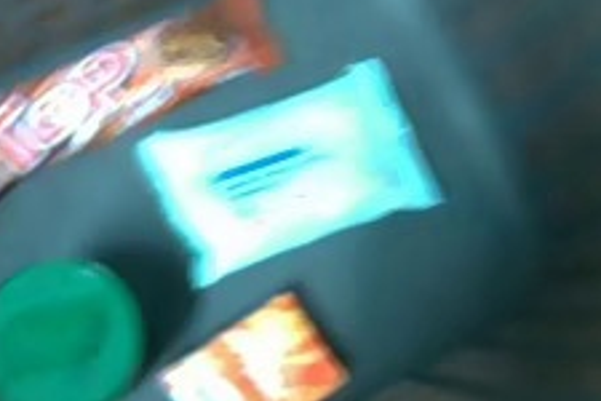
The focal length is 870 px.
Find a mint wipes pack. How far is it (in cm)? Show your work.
Position in the image: (297, 172)
Edge pixels: (170, 213), (410, 129)
Span in the image = √((410 − 170)² + (213 − 129)²) = 254 px
Real span ≈ 13.7 cm
Distance = focal length × real span ÷ span in the image = 870 × 13.7 ÷ 254 = 46.9 cm
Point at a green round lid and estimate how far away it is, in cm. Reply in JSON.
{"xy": [60, 348], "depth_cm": 35.5}
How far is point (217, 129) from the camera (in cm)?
45.9
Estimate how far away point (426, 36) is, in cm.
49.6
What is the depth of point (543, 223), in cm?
46.8
